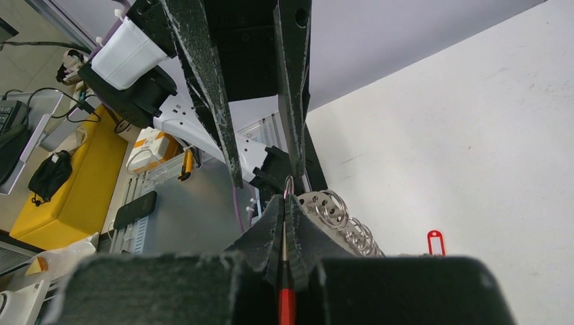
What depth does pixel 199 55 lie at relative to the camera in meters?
0.151

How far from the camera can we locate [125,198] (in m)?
0.907

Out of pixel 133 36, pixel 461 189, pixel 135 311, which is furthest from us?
pixel 461 189

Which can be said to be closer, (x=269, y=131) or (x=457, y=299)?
(x=457, y=299)

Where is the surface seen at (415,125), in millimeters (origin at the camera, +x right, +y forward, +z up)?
(271, 614, 83)

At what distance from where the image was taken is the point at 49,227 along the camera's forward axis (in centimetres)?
191.8

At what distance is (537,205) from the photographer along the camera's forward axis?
0.435 metres

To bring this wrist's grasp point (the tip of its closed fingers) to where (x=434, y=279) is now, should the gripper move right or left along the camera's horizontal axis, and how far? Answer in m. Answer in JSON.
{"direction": "right", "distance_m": 0.017}

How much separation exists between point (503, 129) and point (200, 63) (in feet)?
1.897

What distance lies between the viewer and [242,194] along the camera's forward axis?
27.77 inches

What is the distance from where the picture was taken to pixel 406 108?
651 mm

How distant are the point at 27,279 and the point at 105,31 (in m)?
2.370

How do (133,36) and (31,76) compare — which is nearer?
(133,36)

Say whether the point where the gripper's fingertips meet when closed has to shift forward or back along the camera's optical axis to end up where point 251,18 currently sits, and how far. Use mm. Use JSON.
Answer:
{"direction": "forward", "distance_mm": 25}

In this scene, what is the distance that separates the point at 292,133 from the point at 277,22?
63mm

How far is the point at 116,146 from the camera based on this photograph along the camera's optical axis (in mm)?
2578

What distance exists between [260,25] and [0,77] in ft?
10.451

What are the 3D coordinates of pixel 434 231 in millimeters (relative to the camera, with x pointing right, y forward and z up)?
(239, 474, -108)

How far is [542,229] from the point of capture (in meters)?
0.415

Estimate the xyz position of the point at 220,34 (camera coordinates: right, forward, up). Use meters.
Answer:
(-0.041, 0.179, 0.080)

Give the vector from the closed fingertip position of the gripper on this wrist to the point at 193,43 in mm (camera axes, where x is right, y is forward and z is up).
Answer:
(-47, 1, 81)

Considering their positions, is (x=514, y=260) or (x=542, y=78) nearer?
(x=514, y=260)

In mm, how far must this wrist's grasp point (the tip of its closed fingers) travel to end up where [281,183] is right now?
410

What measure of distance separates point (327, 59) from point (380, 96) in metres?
0.164

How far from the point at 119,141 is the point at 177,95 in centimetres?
253.2

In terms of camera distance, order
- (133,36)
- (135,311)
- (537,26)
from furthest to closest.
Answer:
(537,26) > (133,36) > (135,311)

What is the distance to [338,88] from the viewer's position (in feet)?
2.667
